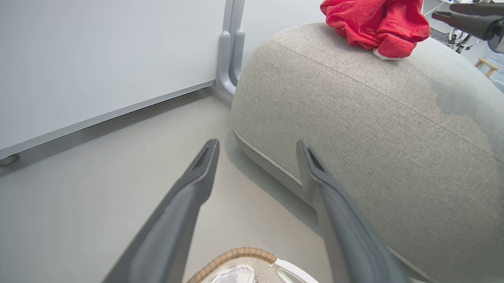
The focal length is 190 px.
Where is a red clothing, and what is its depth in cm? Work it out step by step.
Position in the image: (384, 24)
Endpoints: (335, 28), (429, 28)
Span in pixels = 429 - 335 = 94 px
Physical span ~ 14.1 cm
Distance = focal length * physical span / span in pixels = 190 * 14.1 / 94 = 28.5 cm
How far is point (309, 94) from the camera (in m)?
0.31
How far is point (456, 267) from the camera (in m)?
0.27
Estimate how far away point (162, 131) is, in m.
0.55
